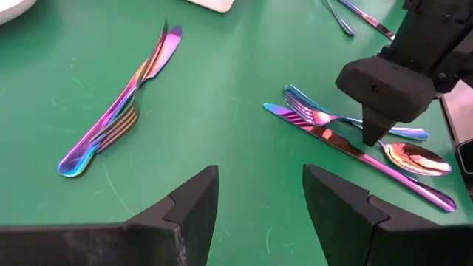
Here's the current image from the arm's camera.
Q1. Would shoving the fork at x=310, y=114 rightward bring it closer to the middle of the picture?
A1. No.

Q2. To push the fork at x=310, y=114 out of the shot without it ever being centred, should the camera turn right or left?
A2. Left.

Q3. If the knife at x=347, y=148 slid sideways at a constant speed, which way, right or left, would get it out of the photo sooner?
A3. Right.

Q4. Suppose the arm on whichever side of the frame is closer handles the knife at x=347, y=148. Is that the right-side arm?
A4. Yes.

